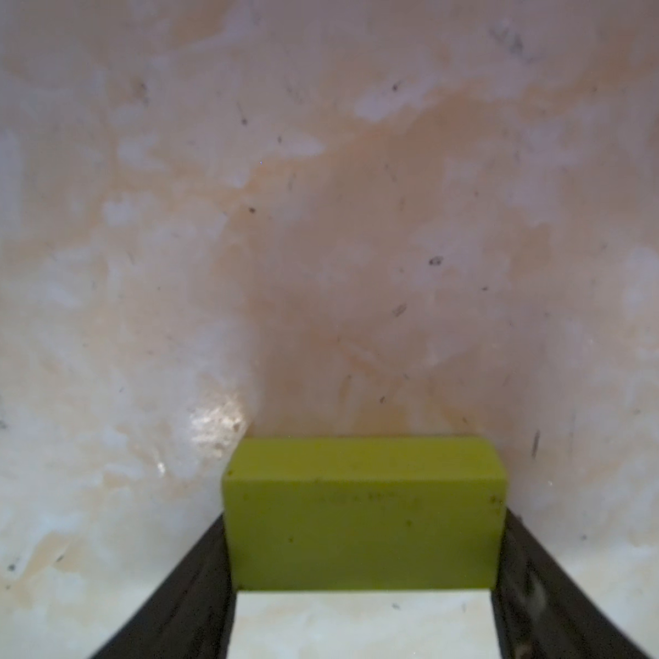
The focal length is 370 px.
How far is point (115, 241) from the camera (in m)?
0.08
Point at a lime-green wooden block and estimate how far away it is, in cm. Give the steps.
Pixel: (348, 513)
Edges: (224, 514), (505, 512)
Size in pixels = sqrt((505 - 224)^2 + (514 - 512)^2) = 281 px
Real size: about 6.0 cm
Depth = focal length * real size / size in pixels = 370 * 6.0 / 281 = 7.9 cm
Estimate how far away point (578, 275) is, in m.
0.08
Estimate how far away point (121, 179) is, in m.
0.07
